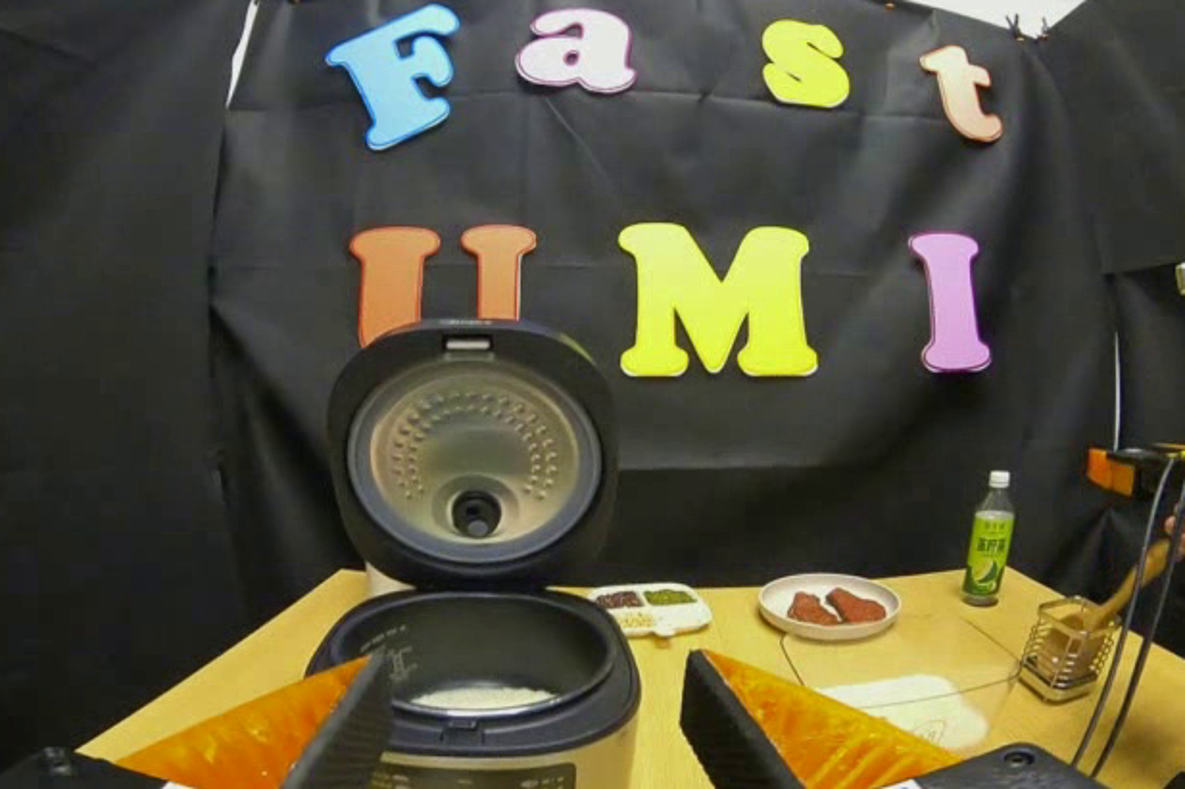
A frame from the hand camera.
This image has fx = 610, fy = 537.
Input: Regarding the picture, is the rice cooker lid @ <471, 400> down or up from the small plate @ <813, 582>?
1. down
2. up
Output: 2.
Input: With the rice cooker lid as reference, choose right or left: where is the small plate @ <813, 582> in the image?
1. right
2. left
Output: 1.
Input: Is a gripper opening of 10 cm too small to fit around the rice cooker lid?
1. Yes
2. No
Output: 1.
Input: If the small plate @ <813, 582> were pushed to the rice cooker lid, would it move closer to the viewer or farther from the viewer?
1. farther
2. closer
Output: 2.
